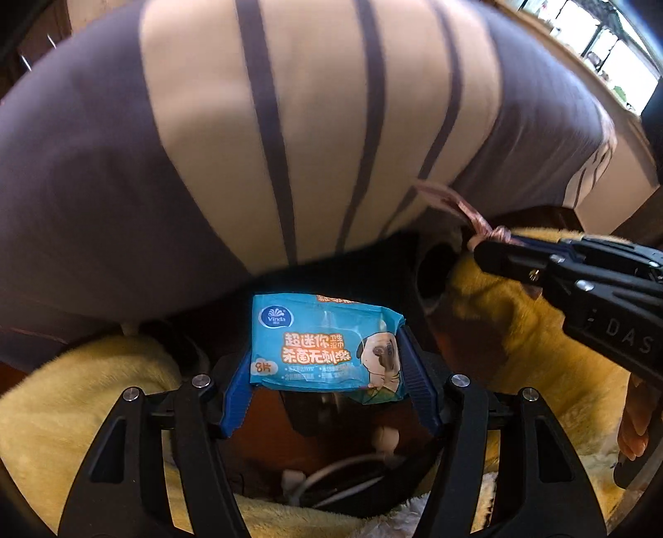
> Taking depth into account, what's the distance between pixel (237, 92) and the wrapper at (460, 206) in meters? Return JSON.
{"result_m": 0.133}
> Judge whether pixel (262, 338) lies more than 0.2 meters away from the camera. Return JSON.
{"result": false}
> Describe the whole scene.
A small blue packet with a cartoon-like dog and orange lettering sits between the jaws of a black gripper. Behind it is a large bulging piece of fabric with purple-grey and cream stripes, and fluffy yellow material lies on both sides. Part of a second black device and some fingers show at the right, with a bright window in the upper corner.
> In terms of distance to the camera, which is greater: the blue wet-wipe packet at (323, 343) or the wrapper at (460, 206)? Return JSON.
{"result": "wrapper"}
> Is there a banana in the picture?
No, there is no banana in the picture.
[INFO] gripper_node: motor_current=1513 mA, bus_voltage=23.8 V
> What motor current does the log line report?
The log line reports a motor current of 1513 mA.
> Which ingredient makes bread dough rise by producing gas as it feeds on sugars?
Yeast
> Need to know the nearer one: pixel (233, 360) or pixel (484, 95). Return JSON.
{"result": "pixel (233, 360)"}
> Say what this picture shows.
A black gripper is holding a small blue packet with a dog pictured on it, in front of striped fabric and fluffy yellow material.
